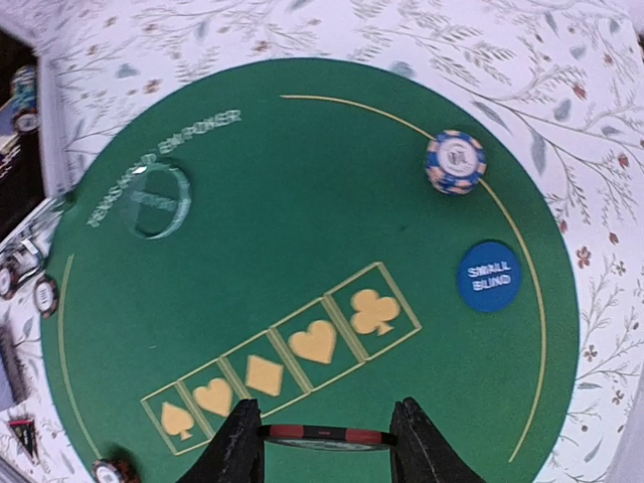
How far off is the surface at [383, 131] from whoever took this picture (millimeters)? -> Its depth is about 239 mm.
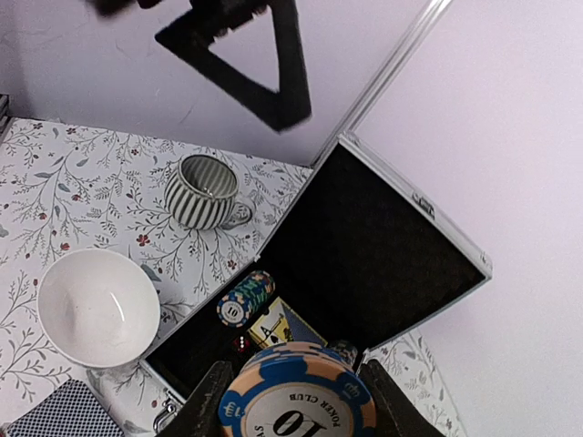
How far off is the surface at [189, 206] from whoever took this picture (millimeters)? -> Its depth is about 380 mm.
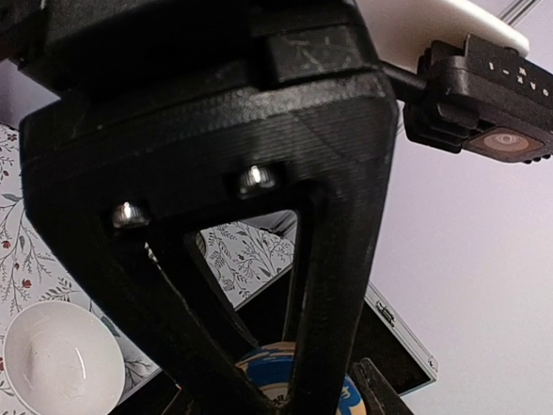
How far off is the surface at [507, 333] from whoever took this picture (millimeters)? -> Its depth is about 387 mm.
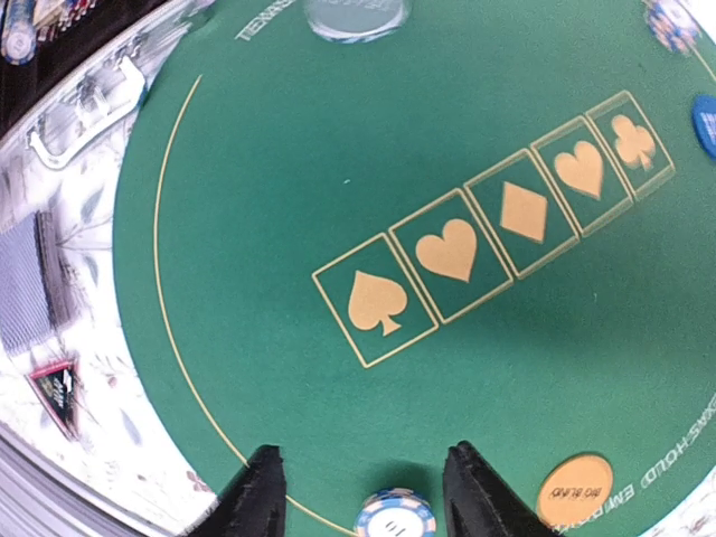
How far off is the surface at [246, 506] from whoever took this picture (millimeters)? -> Its depth is about 64 mm.
